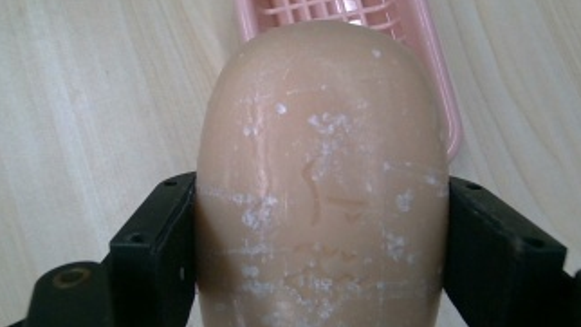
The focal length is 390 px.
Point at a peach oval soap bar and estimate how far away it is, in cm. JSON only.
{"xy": [322, 185], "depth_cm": 6.8}
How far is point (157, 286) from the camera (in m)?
0.07
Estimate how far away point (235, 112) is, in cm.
7.2
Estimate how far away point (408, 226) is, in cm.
7.0
